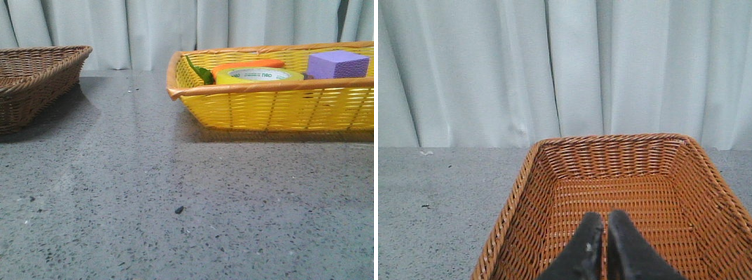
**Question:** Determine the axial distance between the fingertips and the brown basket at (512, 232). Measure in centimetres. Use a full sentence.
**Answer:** The forward offset of the brown basket at (512, 232) from the gripper's fingertips along the tool axis is 19.2 cm.

